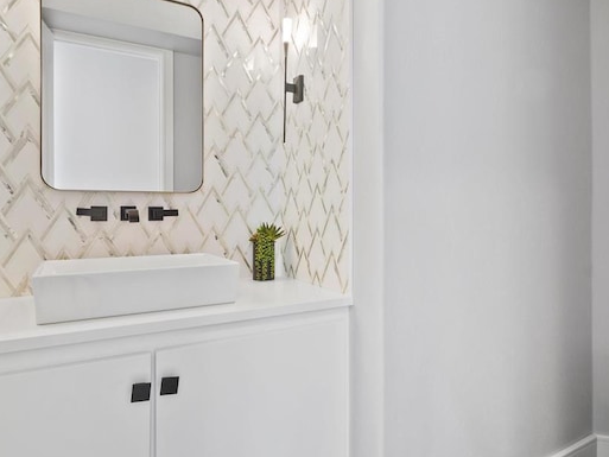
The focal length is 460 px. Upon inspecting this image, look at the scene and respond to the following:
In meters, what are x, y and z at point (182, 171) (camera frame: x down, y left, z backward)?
(-0.22, 0.46, -1.75)

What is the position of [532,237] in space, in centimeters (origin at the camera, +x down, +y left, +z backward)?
(4, -92, -188)

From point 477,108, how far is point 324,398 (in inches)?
45.1

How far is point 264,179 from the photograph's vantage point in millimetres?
1919

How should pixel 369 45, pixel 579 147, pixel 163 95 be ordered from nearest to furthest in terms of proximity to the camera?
pixel 369 45
pixel 163 95
pixel 579 147

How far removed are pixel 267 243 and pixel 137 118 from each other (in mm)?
670

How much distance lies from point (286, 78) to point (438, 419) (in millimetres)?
1415

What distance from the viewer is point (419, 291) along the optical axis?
1523mm

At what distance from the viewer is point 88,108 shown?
158cm

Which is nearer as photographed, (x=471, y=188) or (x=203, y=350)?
(x=203, y=350)

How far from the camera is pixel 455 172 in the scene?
161cm

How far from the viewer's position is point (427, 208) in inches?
60.7

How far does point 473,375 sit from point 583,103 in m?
1.36

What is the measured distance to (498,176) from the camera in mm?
1745

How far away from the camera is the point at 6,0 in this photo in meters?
1.45

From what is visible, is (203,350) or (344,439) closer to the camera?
(203,350)

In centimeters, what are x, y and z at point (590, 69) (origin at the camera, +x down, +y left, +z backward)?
(-74, -133, -216)

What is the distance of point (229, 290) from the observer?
136 centimetres

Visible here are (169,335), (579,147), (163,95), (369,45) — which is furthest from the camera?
(579,147)

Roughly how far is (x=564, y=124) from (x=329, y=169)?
1.15m

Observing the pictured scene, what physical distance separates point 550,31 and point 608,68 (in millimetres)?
401

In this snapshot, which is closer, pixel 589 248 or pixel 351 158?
pixel 351 158

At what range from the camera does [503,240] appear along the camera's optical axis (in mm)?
1770
